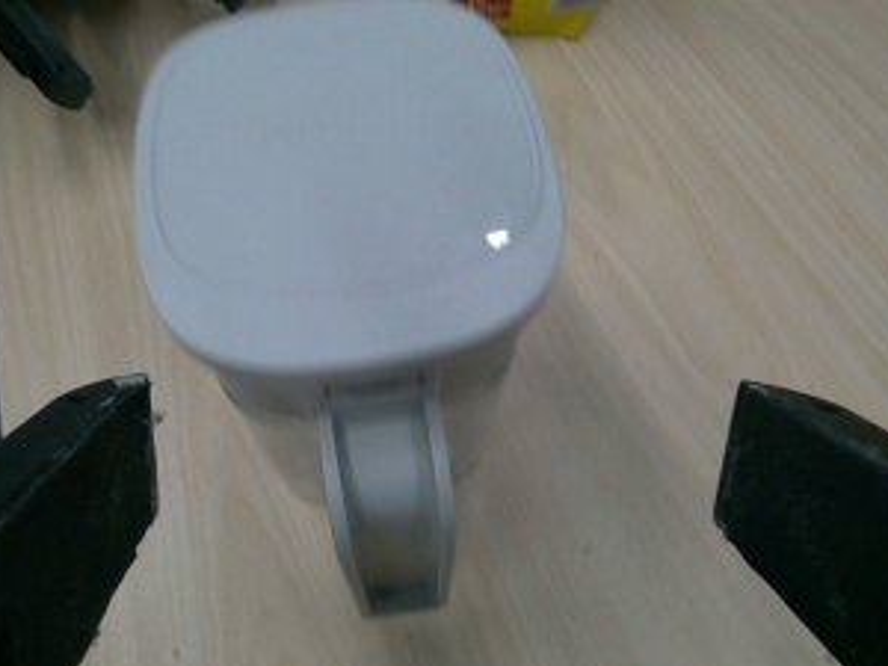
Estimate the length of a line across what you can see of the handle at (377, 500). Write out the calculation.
True span ≈ 2.2 cm
Endpoints: (330, 506), (450, 492)
Span in the image = √((450 − 330)² + (506 − 492)²) = 121 px
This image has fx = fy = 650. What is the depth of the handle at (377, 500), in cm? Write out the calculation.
Depth = focal length × true span ÷ span in the image = 650 × 2.2 ÷ 121 = 11.8 cm
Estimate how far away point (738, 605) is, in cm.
18.1
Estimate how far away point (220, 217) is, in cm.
11.9
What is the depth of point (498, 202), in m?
0.117
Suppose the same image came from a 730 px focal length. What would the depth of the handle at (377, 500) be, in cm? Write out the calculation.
Depth = focal length × true span ÷ span in the image = 730 × 2.2 ÷ 121 = 13.3 cm
